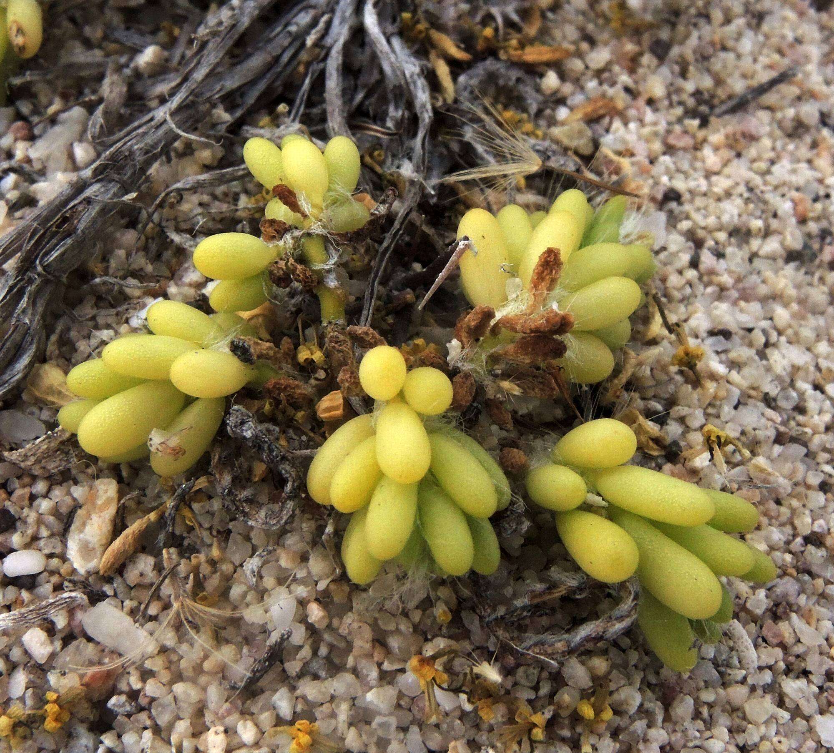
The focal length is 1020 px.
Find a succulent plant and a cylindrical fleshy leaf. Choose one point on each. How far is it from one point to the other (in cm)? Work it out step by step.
Succulent plant: at (649, 533), depth ~ 11.1 cm
Cylindrical fleshy leaf: at (653, 495), depth ~ 10.8 cm
Difference in the image plane ~ 0.5 cm
Depth difference = 11.1 - 10.8 = 0.3 cm
Total distance = sqrt(difference in the image plane**2 + depth difference**2) = sqrt(0.5**2 + 0.3**2) = 0.6 cm
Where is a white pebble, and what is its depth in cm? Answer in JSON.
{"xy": [92, 526], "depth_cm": 12.0}
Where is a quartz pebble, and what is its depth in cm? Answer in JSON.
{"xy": [115, 629], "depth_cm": 11.6}
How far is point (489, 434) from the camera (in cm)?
12.4
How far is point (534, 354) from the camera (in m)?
0.114
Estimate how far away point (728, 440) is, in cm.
12.9
